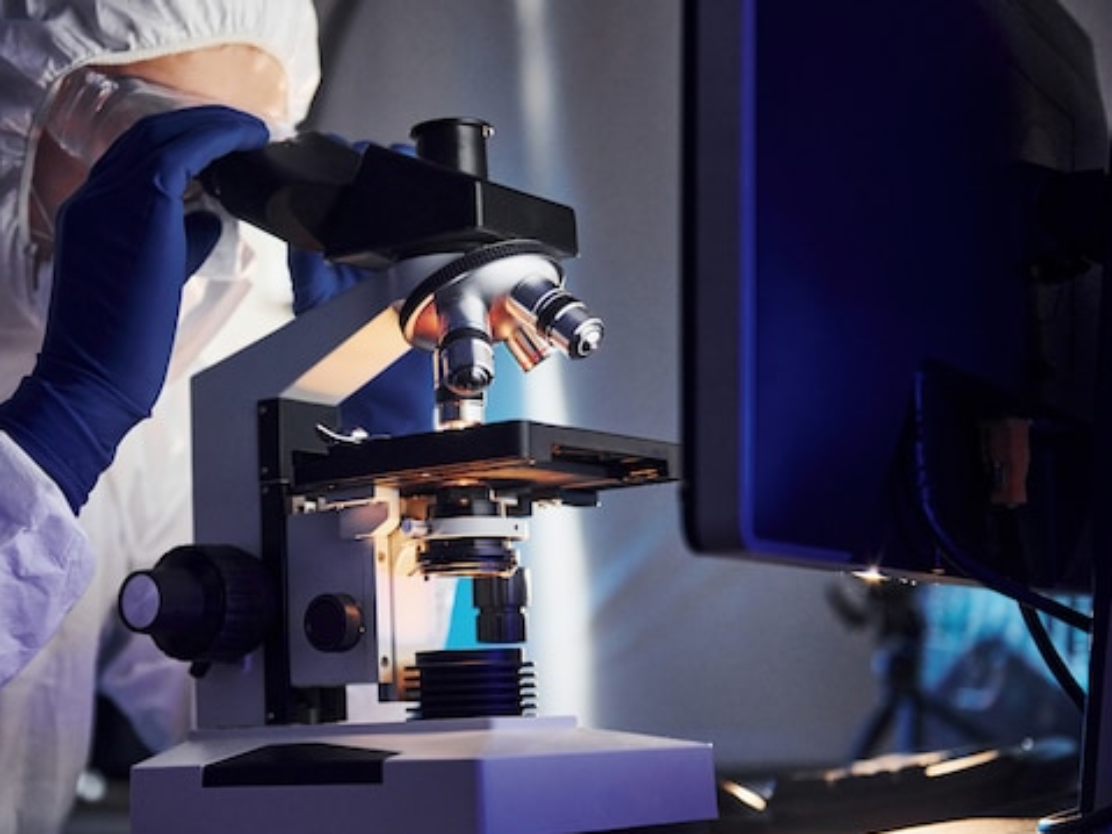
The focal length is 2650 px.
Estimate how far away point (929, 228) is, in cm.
101.9
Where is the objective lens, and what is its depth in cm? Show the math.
Location: (556, 314)
Edge pixels: (516, 286), (597, 347)
Apparent size = √((597 − 516)² + (347 − 286)²) = 101 px
Physical size ≈ 4.3 cm
Distance = focal length × physical size / apparent size = 2650 × 4.3 / 101 = 112.8 cm
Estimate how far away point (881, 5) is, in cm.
99.8
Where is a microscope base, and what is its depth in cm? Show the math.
Location: (421, 802)
Edge pixels: (133, 807), (713, 793)
Apparent size = √((713 − 133)² + (807 − 793)²) = 580 px
Physical size ≈ 24.5 cm
Distance = focal length × physical size / apparent size = 2650 × 24.5 / 580 = 111.9 cm
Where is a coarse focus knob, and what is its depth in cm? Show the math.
Location: (200, 602)
Edge pixels: (119, 602), (277, 605)
Apparent size = √((277 − 119)² + (605 − 602)²) = 158 px
Physical size ≈ 7.1 cm
Distance = focal length × physical size / apparent size = 2650 × 7.1 / 158 = 119.1 cm
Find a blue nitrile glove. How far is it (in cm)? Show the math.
Location: (121, 293)
Edge pixels: (52, 475), (196, 108)
Apparent size = √((196 − 52)² + (475 − 108)²) = 394 px
Physical size ≈ 19.7 cm
Distance = focal length × physical size / apparent size = 2650 × 19.7 / 394 = 132.5 cm
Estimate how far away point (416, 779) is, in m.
1.08
